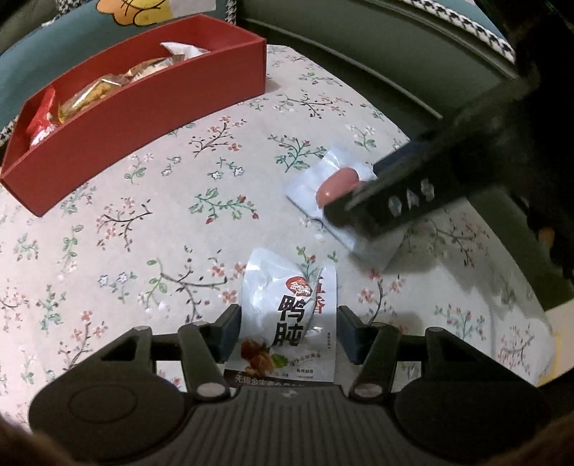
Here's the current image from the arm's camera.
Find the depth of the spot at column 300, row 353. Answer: Approximately 14.6 centimetres
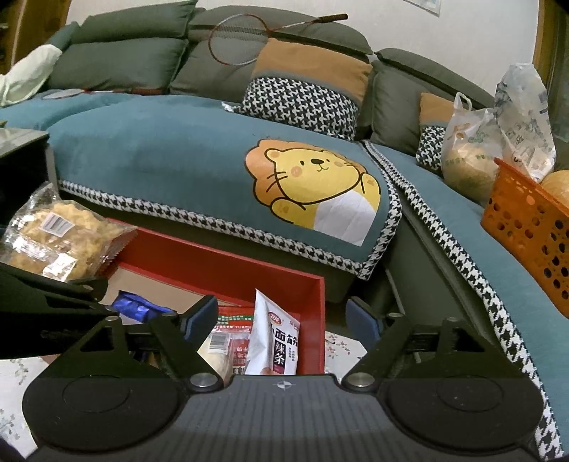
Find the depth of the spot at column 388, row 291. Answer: Approximately 50.0 centimetres
